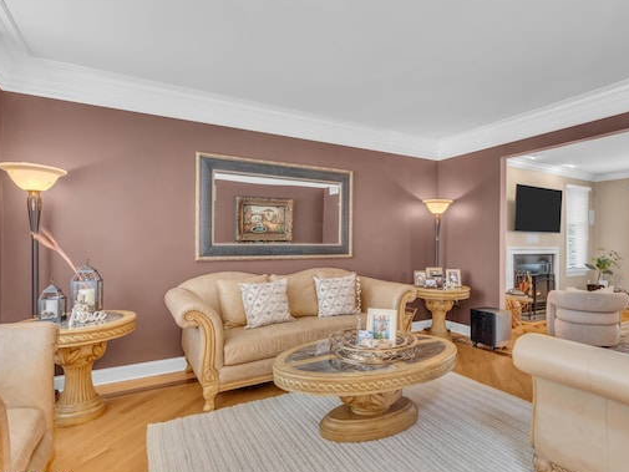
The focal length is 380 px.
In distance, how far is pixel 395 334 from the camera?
102 inches

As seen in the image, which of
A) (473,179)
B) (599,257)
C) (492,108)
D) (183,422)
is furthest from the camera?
(599,257)

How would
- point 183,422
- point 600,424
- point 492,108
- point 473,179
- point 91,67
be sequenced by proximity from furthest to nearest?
1. point 473,179
2. point 492,108
3. point 91,67
4. point 183,422
5. point 600,424

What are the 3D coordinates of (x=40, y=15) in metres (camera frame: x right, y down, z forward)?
(-1.76, -1.42, 2.61)

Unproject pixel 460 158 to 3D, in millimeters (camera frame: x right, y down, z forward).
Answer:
(2013, -1061, 5112)

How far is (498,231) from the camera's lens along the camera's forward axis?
4.56 meters

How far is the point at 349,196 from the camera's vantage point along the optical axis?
15.4 ft

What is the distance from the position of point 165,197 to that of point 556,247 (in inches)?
260

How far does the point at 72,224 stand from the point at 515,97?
13.9 feet

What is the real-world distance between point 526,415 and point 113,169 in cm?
391

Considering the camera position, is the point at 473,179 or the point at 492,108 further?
the point at 473,179

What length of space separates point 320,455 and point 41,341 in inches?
63.0

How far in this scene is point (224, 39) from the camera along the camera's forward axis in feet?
9.22

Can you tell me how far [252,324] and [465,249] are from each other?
3089mm

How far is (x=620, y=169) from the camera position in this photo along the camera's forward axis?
22.7 ft

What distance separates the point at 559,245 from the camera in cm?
680

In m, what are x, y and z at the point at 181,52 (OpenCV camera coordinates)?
(-1.02, -1.41, 3.03)

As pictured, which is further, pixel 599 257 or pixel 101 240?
pixel 599 257

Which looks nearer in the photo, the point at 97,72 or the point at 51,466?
the point at 51,466

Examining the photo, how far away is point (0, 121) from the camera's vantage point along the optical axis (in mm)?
3197

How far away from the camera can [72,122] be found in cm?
342

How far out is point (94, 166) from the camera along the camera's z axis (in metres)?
3.48

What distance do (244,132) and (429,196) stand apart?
273 cm
